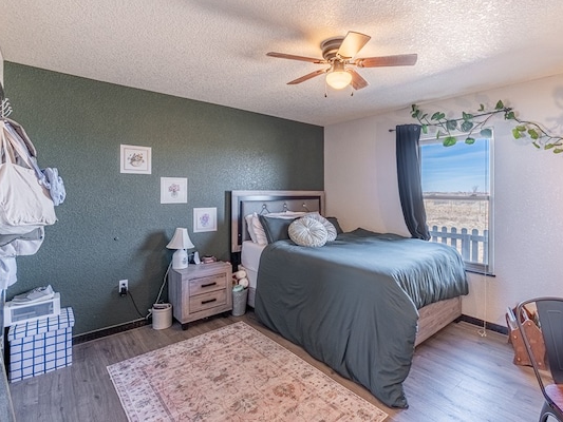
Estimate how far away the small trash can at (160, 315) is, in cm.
300.2
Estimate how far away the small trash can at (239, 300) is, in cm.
336.7
